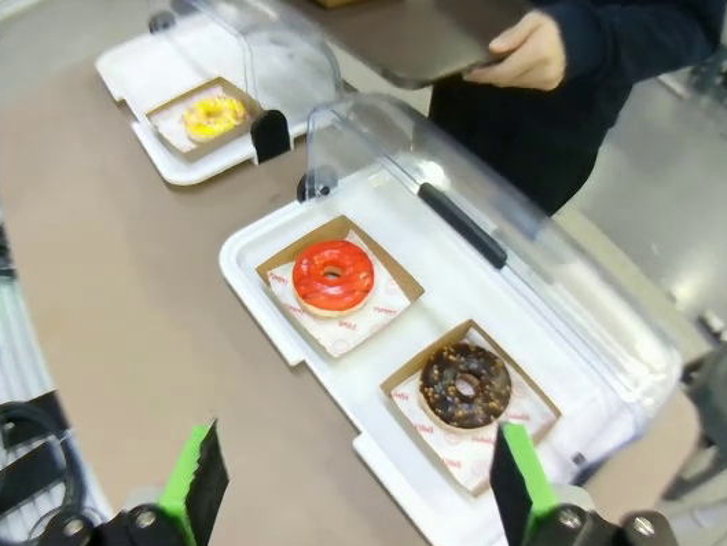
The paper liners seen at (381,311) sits 21.0 inches from the camera.
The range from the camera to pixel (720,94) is 104.7 inches.
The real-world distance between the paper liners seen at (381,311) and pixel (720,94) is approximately 137.4 inches.
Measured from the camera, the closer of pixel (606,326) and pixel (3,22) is pixel (606,326).
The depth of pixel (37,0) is 113.6 inches.
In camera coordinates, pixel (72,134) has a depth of 28.3 inches.
